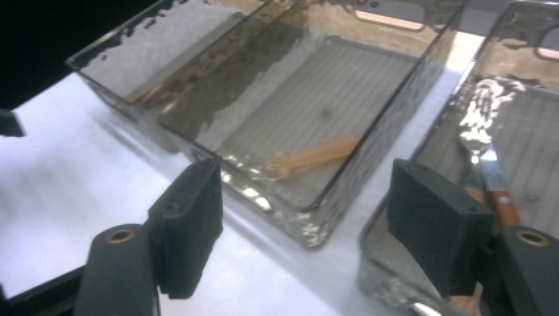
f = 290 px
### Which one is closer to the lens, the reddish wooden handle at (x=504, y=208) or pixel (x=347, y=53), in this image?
reddish wooden handle at (x=504, y=208)

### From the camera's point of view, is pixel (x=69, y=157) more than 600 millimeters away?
no

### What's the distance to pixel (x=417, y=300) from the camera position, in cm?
14.2

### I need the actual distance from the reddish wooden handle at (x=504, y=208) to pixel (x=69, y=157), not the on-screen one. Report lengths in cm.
44.0

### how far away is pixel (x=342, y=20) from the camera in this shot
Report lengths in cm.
36.3

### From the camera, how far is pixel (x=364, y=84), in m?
0.319

